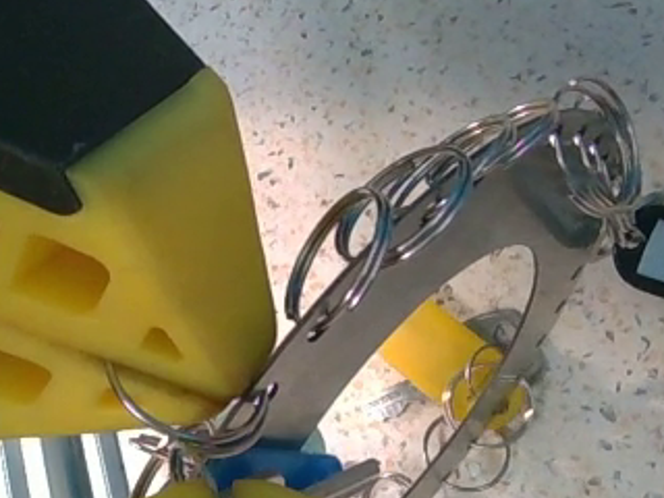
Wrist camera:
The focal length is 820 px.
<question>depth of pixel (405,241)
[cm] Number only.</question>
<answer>12.1</answer>
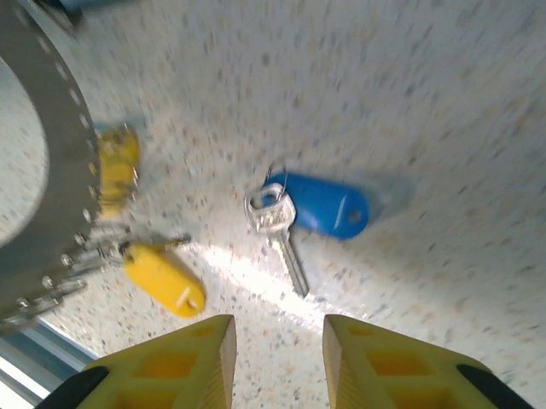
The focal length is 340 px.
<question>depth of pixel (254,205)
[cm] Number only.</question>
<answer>15.6</answer>
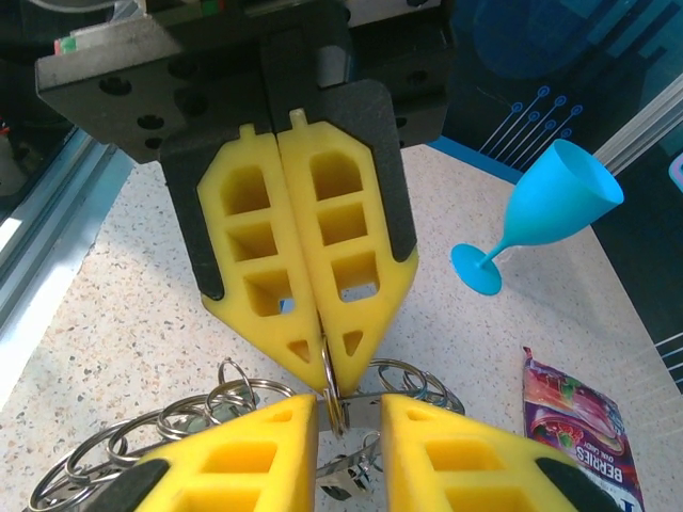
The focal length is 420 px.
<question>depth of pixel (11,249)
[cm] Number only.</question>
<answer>27.9</answer>
